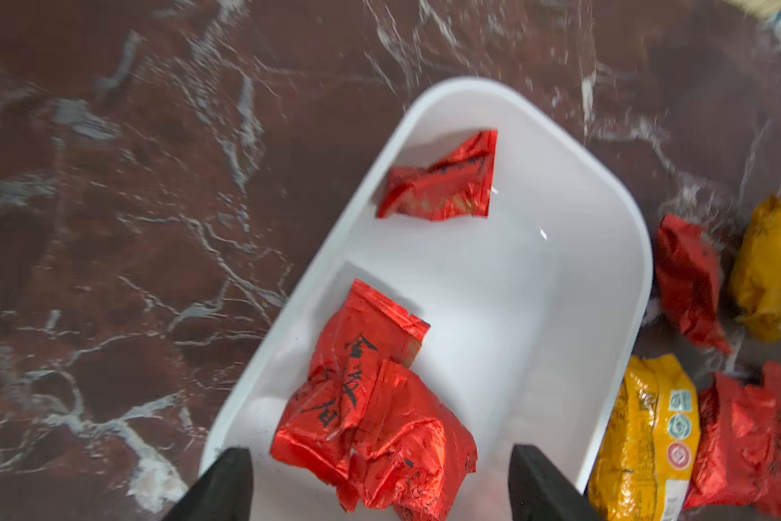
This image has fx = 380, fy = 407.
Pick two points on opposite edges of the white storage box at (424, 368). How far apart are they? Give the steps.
True size ≈ 16.4 cm
Edge pixels: (295, 288), (590, 470)
Apparent size = sqrt((590 - 295)^2 + (470 - 288)^2) = 347 px
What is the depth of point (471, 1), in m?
0.291
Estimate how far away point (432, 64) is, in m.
0.272
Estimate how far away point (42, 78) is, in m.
0.204
